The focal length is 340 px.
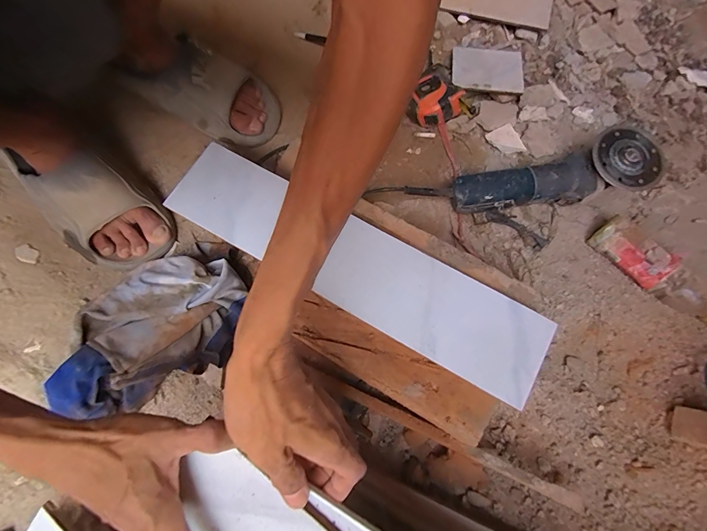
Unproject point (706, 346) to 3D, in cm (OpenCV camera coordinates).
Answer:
(48.5, 11.1, 46.3)

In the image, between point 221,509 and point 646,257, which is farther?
point 646,257

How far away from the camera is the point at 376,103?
20.7 cm

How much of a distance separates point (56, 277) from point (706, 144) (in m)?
1.02

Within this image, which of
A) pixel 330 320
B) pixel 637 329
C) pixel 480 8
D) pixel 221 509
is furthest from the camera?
pixel 480 8

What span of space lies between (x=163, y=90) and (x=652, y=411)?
2.685ft

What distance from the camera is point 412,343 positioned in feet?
1.26

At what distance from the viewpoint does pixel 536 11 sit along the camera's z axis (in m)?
0.60

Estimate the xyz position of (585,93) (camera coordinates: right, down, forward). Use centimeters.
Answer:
(40.9, -30.3, 59.4)

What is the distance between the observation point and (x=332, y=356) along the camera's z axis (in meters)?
0.39

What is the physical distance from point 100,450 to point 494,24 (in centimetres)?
81.5

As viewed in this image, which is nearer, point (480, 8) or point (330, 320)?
point (330, 320)

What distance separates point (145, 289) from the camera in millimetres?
409

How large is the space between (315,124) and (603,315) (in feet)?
1.64

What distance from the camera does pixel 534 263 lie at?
1.687 feet

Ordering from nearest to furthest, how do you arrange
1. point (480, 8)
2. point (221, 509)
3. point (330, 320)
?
1. point (221, 509)
2. point (330, 320)
3. point (480, 8)

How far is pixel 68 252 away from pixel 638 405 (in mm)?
815

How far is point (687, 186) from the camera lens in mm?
544

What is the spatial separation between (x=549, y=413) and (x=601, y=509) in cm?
11.0

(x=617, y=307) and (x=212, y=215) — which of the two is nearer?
(x=212, y=215)

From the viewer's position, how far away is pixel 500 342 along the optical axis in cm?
38.2

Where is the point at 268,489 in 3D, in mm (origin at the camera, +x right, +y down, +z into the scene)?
(-70, 185, 279)

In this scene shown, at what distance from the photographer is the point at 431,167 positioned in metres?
0.55
